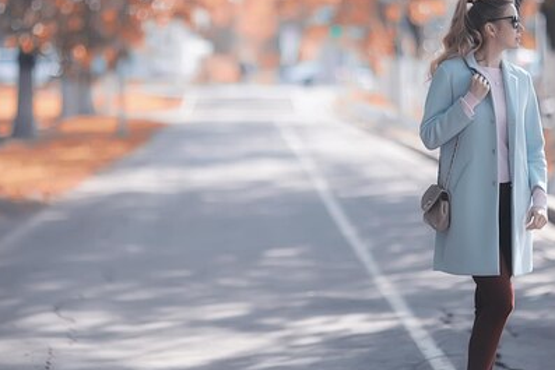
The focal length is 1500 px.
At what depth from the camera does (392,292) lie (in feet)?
38.2

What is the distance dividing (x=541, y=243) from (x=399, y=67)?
34096 mm

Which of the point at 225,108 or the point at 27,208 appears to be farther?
the point at 225,108

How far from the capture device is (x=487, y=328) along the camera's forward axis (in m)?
6.67

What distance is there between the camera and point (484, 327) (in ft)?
21.9

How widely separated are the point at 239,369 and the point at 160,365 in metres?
0.49

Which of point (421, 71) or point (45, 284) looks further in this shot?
point (421, 71)

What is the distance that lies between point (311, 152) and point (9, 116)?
21.3 metres

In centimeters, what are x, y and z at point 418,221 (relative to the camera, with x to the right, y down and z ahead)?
(162, 42, 1726)

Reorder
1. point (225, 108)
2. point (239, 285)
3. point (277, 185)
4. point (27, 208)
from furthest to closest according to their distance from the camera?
point (225, 108) → point (277, 185) → point (27, 208) → point (239, 285)

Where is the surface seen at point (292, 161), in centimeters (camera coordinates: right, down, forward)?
(29, -46, 2875)

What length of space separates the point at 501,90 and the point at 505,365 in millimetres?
2471

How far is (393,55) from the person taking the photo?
5205cm

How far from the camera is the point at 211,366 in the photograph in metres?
8.71

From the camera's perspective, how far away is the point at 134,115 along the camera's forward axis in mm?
53143

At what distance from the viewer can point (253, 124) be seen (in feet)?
150

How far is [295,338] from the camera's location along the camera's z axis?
9.65 m

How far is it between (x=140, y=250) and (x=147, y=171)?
11.6m

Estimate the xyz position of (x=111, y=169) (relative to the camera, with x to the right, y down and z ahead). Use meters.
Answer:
(-2.95, -0.27, 26.58)

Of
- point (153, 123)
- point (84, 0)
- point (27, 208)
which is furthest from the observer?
point (153, 123)

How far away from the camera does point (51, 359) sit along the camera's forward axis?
8.97 meters

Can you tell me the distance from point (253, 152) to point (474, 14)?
81.9ft
